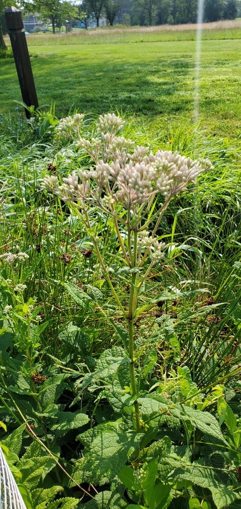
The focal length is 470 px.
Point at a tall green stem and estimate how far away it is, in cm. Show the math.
Pixel: (130, 330)
Edges: (130, 230), (137, 430)
Size in the image = √((137 - 130)² + (430 - 230)²) = 200 px
Actual size ≈ 28.4 cm
Depth = focal length · actual size / size in the image = 470 · 28.4 / 200 = 66.7 cm
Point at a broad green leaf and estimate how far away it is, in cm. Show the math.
Pixel: (107, 455)
Edges: (75, 480), (139, 433)
Size in the image = √((139 - 75)² + (480 - 433)²) = 79 px
Actual size ≈ 10.5 cm
Depth = focal length · actual size / size in the image = 470 · 10.5 / 79 = 62.5 cm
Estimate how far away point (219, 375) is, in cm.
86.3
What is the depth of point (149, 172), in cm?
62.7
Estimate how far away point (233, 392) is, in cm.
81.5
